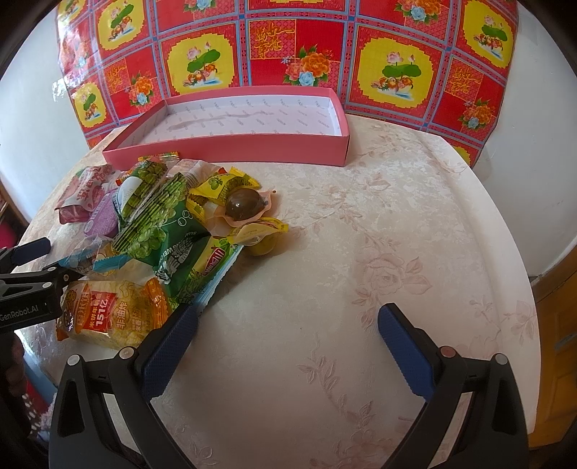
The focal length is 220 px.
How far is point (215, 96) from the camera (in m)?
0.284
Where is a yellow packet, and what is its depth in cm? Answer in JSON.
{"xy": [251, 233], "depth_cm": 11.6}
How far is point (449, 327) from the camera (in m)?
0.102
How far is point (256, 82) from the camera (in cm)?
27.0
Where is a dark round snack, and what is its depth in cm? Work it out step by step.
Location: (245, 202)
Endpoints: (227, 215), (258, 192)
Apparent size = √((258 - 227)² + (215 - 192)²) = 39 px
Real size ≈ 2.6 cm
Depth = focal length × real size / apparent size = 220 × 2.6 / 39 = 14.7 cm
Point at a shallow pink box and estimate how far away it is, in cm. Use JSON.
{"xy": [271, 124], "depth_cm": 24.6}
